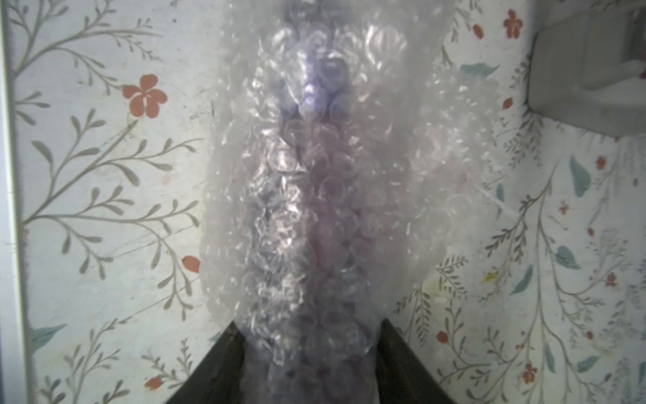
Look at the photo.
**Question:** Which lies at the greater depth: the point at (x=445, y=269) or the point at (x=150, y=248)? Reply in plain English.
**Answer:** the point at (x=445, y=269)

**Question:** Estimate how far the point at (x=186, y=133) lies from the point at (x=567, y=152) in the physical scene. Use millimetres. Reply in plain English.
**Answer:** Just about 265 millimeters.

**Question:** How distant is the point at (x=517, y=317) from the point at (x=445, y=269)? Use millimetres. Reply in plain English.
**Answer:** About 82 millimeters, straight-line.

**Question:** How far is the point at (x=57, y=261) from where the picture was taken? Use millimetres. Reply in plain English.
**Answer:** 103 millimeters, roughly.

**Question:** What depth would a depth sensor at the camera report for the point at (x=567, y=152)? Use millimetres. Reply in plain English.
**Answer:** That's 173 millimeters.

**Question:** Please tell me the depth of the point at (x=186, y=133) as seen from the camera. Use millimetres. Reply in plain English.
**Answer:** Around 112 millimeters.

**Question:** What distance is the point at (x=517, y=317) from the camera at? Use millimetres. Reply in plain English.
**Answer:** I'd say 175 millimeters.

